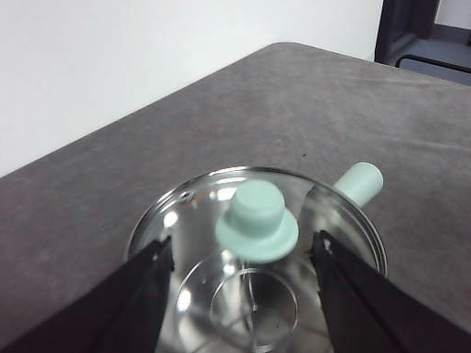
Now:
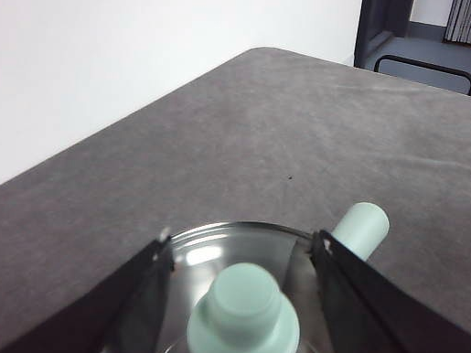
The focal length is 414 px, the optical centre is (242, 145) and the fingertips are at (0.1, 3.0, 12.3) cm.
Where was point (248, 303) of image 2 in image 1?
[262, 202]
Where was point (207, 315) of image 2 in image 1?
[230, 216]
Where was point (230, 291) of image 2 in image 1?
[249, 195]
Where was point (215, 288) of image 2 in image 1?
[237, 194]
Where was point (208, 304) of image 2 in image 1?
[231, 206]
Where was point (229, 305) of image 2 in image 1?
[247, 203]
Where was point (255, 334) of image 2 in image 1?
[265, 225]
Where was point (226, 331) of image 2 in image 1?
[244, 223]
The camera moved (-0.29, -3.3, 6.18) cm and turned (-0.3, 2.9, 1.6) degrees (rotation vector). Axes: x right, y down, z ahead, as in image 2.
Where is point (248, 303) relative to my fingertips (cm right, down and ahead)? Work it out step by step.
Match in image 1: (262, 202)
Lens distortion: small
Corrected for the turn = (262, 202) rotated by (0.3, -2.9, -1.6) degrees = (243, 199)
Shift in y = 199 - 303 = -104 px
Pixels from centre = 199 - 145 = 54 px
Depth = (focal length * move down - pixels from centre * move ahead) / shift = (414 * (-3.3) - 54 * 6.18) / (-104) = (-1366.2 - 333.72) / (-104) = -1699.92 / (-104) = 16.3 cm
Right of the camera = (x - centre x) * depth / focal length = (248 - 242) * 16.3 / 414 = 0.2 cm
Down from the camera = (y - centre y) * depth / focal length = (303 - 145) * 16.3 / 414 = 6.2 cm
From the fingertips = (right, down, depth) - fingertips = (0.2, 6.2, 16.3) - (0.1, 3.0, 12.3) = (0.1, 3.2, 4.0) cm
Is that point where the fingertips would close? no
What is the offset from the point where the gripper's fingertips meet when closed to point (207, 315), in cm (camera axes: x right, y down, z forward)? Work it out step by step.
Match in image 1: (230, 216)
Lens distortion: small
Corrected for the turn = (230, 216) rotated by (0.3, -2.9, -1.6) degrees = (211, 215)
Shift in y = 215 - 315 = -100 px
Pixels from centre = 215 - 145 = 70 px
Depth = (focal length * move down - pixels from centre * move ahead) / shift = (414 * (-3.3) - 70 * 6.18) / (-100) = (-1366.2 - 432.6) / (-100) = -1798.8 / (-100) = 18.0 cm
Right of the camera = (x - centre x) * depth / focal length = (207 - 242) * 18.0 / 414 = -1.5 cm
Down from the camera = (y - centre y) * depth / focal length = (315 - 145) * 18.0 / 414 = 7.4 cm
From the fingertips = (right, down, depth) - fingertips = (-1.5, 7.4, 18.0) - (0.1, 3.0, 12.3) = (-1.6, 4.4, 5.7) cm
Is that point where the fingertips would close? no
